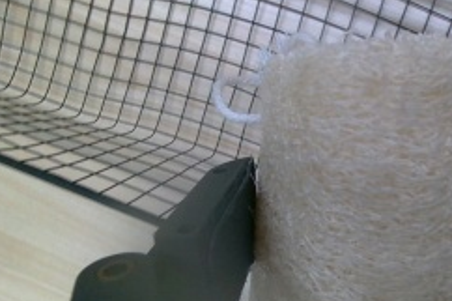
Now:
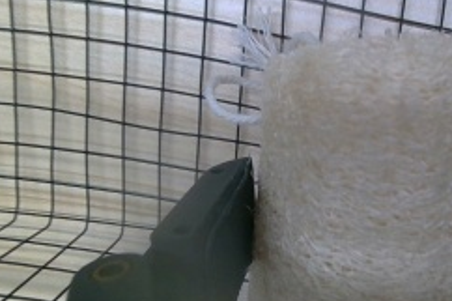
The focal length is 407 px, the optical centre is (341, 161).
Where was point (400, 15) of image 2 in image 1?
hidden
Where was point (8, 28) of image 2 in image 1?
[223, 36]
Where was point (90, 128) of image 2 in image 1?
[253, 103]
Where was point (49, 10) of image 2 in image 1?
[250, 30]
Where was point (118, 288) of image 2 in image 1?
on the gripper
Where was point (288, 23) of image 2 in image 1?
hidden
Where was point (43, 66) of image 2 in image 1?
[236, 61]
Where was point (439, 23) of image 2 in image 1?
out of view
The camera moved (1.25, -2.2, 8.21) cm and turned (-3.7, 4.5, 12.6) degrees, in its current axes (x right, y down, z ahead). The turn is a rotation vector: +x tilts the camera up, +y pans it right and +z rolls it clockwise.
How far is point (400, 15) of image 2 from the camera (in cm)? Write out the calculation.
In image 1: hidden, so can't triangulate
Estimated depth ~ 12.8 cm
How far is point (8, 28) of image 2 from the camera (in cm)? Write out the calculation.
In image 1: (223, 36)
Lens distortion: small
With the camera's turn undone = (223, 36) rotated by (3.7, -4.5, -12.6) degrees = (156, 37)
Shift in x = 156 - 8 = 148 px
Pixels from centre = 156 - 341 = -185 px
Depth = (focal length * move right - pixels from centre * move ahead) / shift = (407 * 1.25 - (-185) * 8.21) / 148 = (508.75 - (-1518.85)) / 148 = 2027.6 / 148 = 13.7 cm
